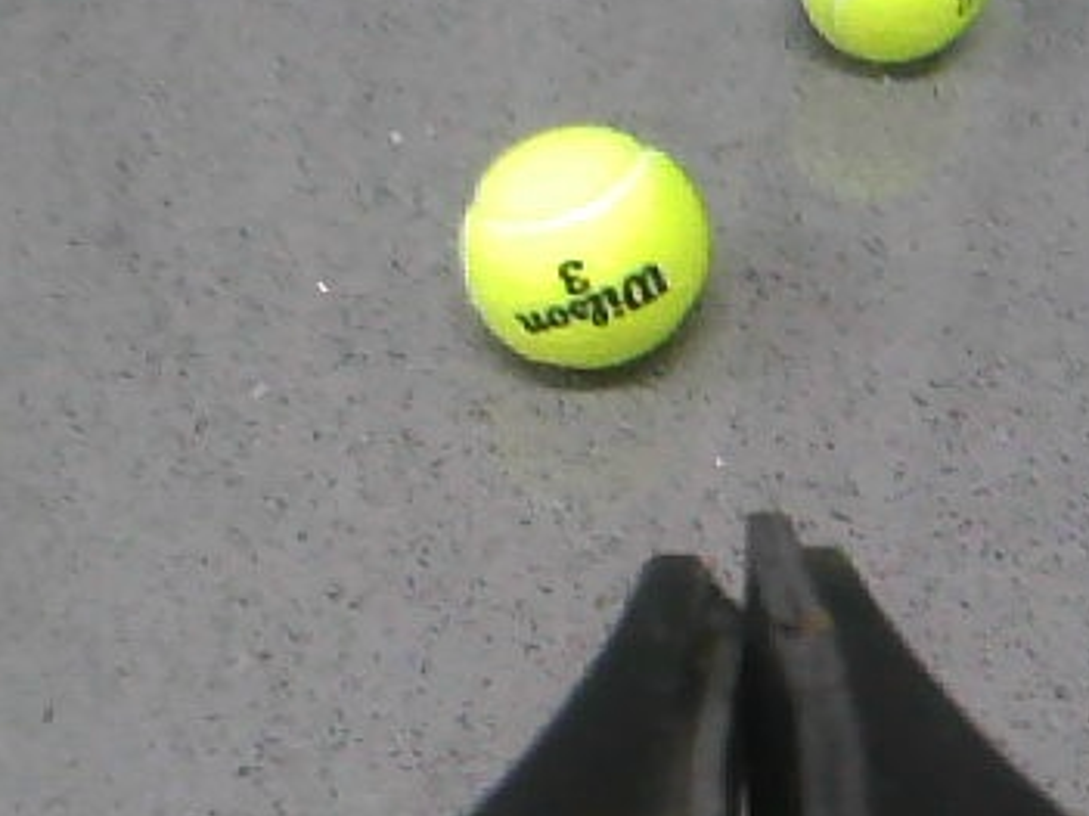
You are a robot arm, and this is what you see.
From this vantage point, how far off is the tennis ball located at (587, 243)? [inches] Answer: 15
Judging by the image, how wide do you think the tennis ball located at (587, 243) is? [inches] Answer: 3
